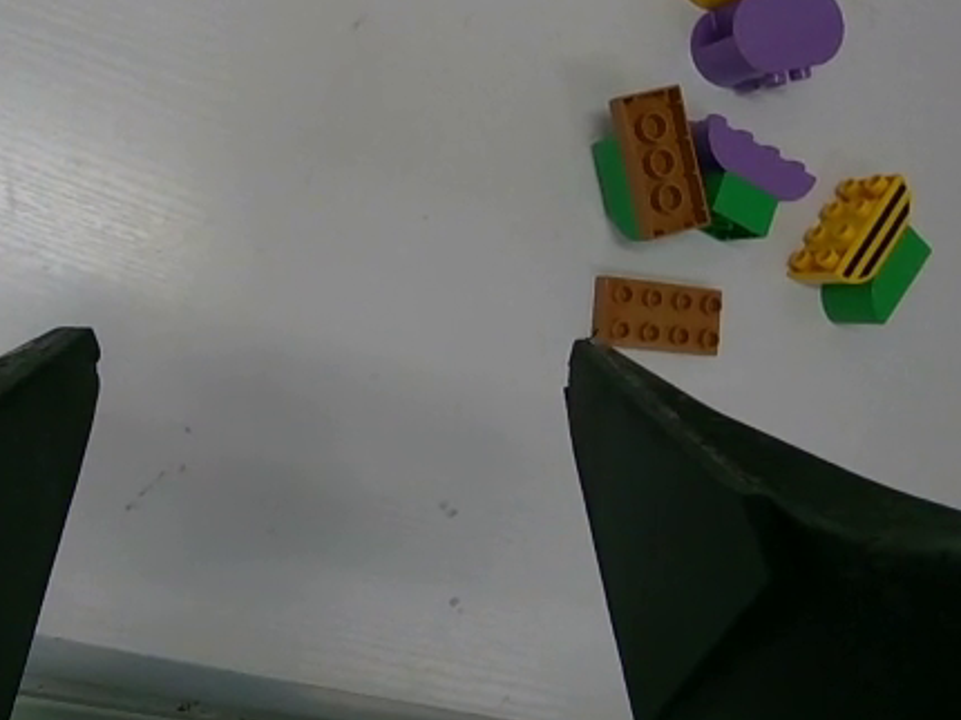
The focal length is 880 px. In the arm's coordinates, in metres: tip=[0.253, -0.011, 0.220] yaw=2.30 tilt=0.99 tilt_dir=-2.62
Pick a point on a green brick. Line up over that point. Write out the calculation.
Green brick: pixel (870, 302)
Spot straight below the gripper: (188, 335)
Error right in the picture ≈ 0.314 m
Error up in the picture ≈ 0.017 m
Picture right, in the arm's axes = (cos(yaw), sin(yaw)) = (cos(2.30), sin(2.30)) = (-0.666, 0.746)
Picture up, in the arm's axes = (-sin(yaw), cos(yaw)) = (-0.746, -0.666)
Move = error right · picture right + error up · picture up = 0.314 · (-0.666, 0.746) + 0.017 · (-0.746, -0.666) = (-0.222, 0.223) m
Target = tip + move = (0.253, -0.011) + (-0.222, 0.223) = (0.031, 0.212) m
Length of the move = √((-0.222)² + 0.223²) = 0.315 m
Lined up before the move (within 0.02 m)? 0.315 ≥ 0.02, so no
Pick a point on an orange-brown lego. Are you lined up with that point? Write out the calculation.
Orange-brown lego: pixel (662, 316)
Spot straight below the gripper: (188, 335)
Error right in the picture ≈ 0.215 m
Error up in the picture ≈ 0.009 m
Picture right, in the arm's axes = (cos(yaw), sin(yaw)) = (cos(2.30), sin(2.30)) = (-0.666, 0.746)
Picture up, in the arm's axes = (-sin(yaw), cos(yaw)) = (-0.746, -0.666)
Move = error right · picture right + error up · picture up = 0.215 · (-0.666, 0.746) + 0.009 · (-0.746, -0.666) = (-0.150, 0.154) m
Target = tip + move = (0.253, -0.011) + (-0.150, 0.154) = (0.103, 0.143) m
Length of the move = √((-0.150)² + 0.154²) = 0.215 m
Lined up (within 0.02 m)? 0.215 ≥ 0.02, so no
